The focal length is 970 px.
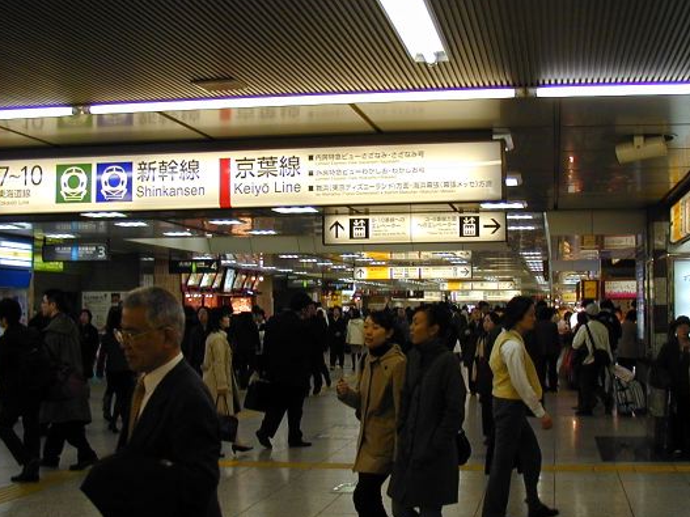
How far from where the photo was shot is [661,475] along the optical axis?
9071 millimetres

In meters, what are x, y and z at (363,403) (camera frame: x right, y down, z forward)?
(0.11, 0.87, 5.84)

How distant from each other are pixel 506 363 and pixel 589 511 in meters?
1.55

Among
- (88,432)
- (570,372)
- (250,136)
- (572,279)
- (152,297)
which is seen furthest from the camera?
(572,279)

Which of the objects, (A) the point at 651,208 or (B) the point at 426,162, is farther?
(A) the point at 651,208

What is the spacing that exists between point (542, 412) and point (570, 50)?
2.48 meters

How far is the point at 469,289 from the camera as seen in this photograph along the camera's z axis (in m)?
57.7

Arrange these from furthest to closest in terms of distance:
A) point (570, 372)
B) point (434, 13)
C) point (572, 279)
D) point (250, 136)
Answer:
point (572, 279) → point (570, 372) → point (250, 136) → point (434, 13)

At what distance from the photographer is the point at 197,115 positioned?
7.62m

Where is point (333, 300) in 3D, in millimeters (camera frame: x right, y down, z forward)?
(-542, 1961, 45537)

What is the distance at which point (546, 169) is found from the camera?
1014 cm

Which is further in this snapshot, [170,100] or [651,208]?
[651,208]

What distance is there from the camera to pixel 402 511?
554 cm

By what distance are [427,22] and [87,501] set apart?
16.7 ft

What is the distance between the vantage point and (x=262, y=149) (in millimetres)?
8259

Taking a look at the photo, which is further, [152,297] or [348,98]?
[348,98]

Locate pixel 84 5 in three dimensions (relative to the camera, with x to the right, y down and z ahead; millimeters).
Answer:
(-1325, -1287, 5000)

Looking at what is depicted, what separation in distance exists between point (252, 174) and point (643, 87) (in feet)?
10.8

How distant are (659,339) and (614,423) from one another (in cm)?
174

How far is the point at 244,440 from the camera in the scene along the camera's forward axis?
1196 centimetres

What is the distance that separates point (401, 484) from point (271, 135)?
3865 mm

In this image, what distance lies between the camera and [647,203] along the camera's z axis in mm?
13628

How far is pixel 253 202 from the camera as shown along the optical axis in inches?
320
